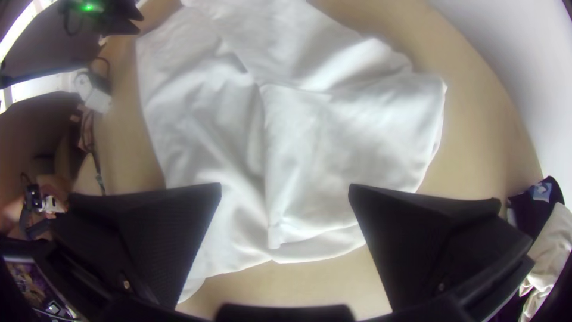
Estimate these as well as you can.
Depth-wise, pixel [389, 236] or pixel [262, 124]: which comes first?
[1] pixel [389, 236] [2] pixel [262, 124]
1
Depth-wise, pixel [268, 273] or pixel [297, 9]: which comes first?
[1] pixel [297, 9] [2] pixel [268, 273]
2
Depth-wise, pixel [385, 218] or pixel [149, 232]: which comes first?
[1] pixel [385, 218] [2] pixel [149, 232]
2
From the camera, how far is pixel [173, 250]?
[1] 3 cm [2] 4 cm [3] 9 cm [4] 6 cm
4
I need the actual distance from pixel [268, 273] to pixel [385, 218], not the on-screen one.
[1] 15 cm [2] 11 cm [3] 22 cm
3
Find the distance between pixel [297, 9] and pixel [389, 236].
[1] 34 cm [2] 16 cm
1
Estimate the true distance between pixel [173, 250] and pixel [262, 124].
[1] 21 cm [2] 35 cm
1
